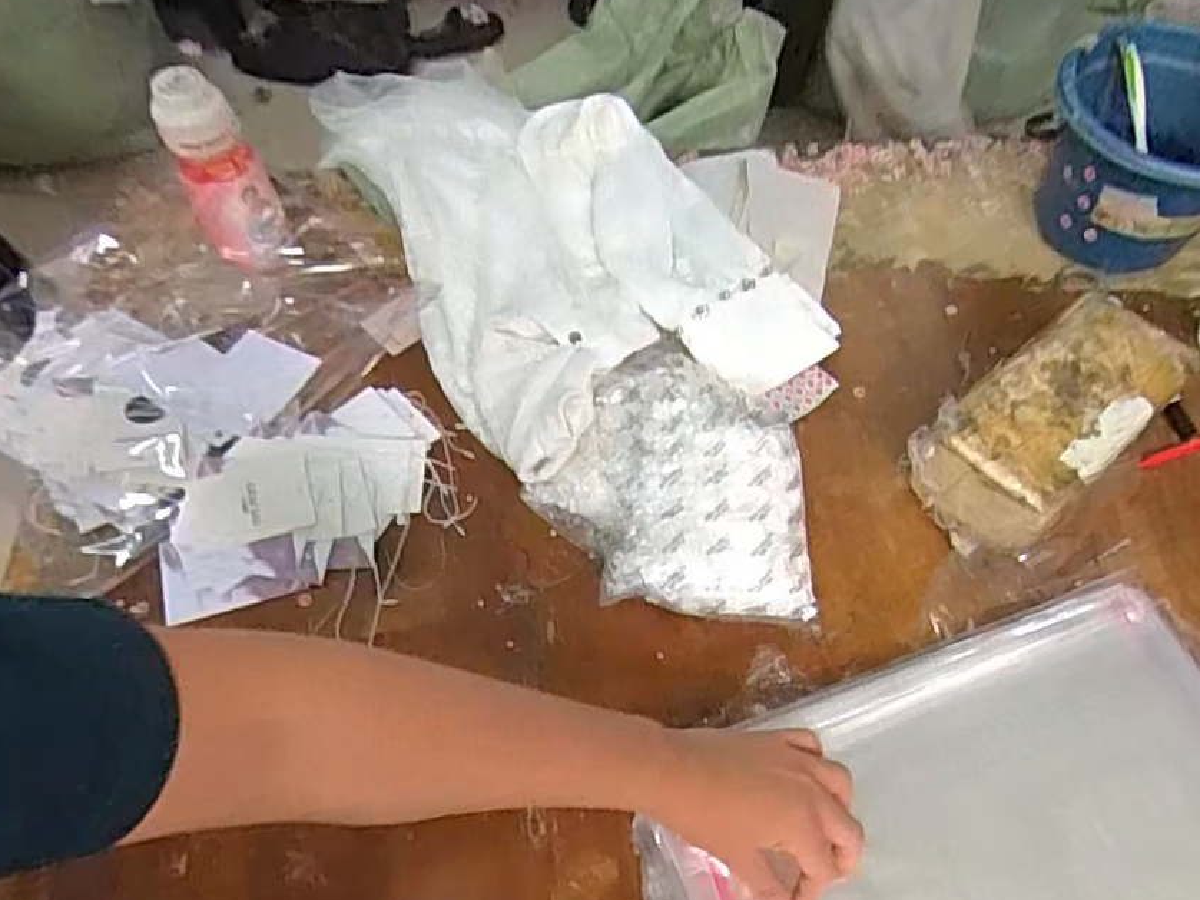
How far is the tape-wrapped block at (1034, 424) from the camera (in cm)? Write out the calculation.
Endpoints: (937, 526), (1152, 323)
True size ≈ 22.6 cm
Apparent size = √((1152 - 937)² + (526 - 323)²) = 296 px
Focal length ≈ 820 px
Depth = focal length × true size / apparent size = 820 × 22.6 / 296 = 62.6 cm
